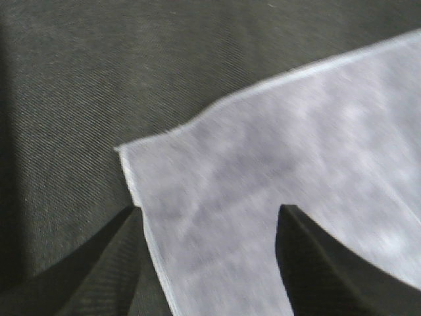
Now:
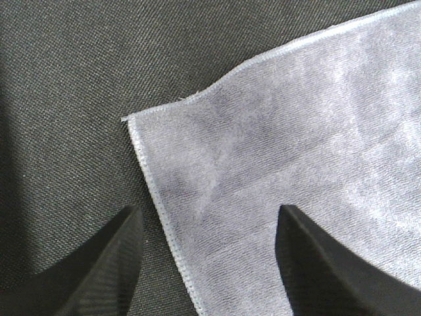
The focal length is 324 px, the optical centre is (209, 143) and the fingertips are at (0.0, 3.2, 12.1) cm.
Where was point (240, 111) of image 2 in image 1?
[218, 143]
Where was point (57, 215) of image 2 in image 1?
[53, 236]
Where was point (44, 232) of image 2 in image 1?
[40, 252]
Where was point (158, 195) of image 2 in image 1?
[145, 218]
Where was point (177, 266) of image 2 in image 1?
[161, 285]
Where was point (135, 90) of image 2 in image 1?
[128, 124]
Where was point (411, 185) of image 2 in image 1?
[369, 209]
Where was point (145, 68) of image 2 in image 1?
[136, 105]
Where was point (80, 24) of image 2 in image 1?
[82, 69]
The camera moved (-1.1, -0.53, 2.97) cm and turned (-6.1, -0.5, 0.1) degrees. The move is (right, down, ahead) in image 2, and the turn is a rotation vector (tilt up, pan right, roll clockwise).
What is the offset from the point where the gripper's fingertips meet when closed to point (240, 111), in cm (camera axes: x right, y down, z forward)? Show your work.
Match in image 1: (218, 143)
Lens distortion: small
With the camera's turn undone = (218, 143) rotated by (6.1, 0.5, -0.1) degrees = (221, 108)
Disparity in x = 221 − 240 = -19 px
Pixels from centre = 221 − 209 = 12 px
Depth = (focal length × move right − pixels from centre × move ahead) ÷ disparity = (324 × (-1.1) − 12 × 2.97) ÷ (-19) = (-356.4 − 35.64) ÷ (-19) = -392.04 ÷ (-19) = 20.6 cm
Right of the camera = (x − centre x) × depth ÷ focal length = (240 − 209) × 20.6 ÷ 324 = 2.0 cm
Down from the camera = (y − centre y) × depth ÷ focal length = (111 − 143) × 20.6 ÷ 324 = -2.0 cm
From the fingertips = (right, down, depth) − fingertips = (2.0, -2.0, 20.6) − (0.0, 3.2, 12.1) = (2.0, -5.2, 8.5) cm
Would the fingertips close on that exact spot? no
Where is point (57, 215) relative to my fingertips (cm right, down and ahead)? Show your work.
Match in image 1: (53, 236)
Lens distortion: small, but there's too little parallax to triangulate reliably
Estimated depth ≈ 20.6 cm
Right of the camera ≈ -9.5 cm
Down from the camera ≈ 4.5 cm
From the fingertips = (right, down, depth) − fingertips = (-9.5, 4.5, 20.6) − (0.0, 3.2, 12.1) = (-9.5, 1.3, 8.5) cm
Would the fingertips close on that exact spot? no
